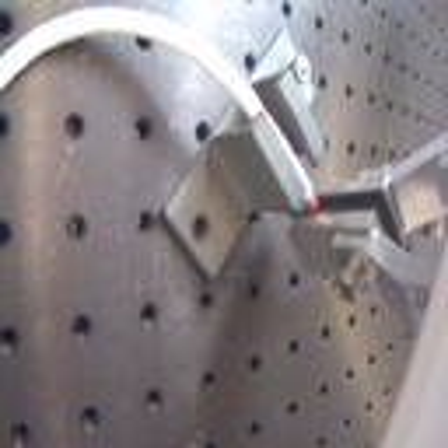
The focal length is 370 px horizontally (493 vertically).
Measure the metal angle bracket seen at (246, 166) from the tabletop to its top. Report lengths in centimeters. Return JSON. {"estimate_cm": 2.8}
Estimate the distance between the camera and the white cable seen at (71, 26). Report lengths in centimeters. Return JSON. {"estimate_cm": 9.8}
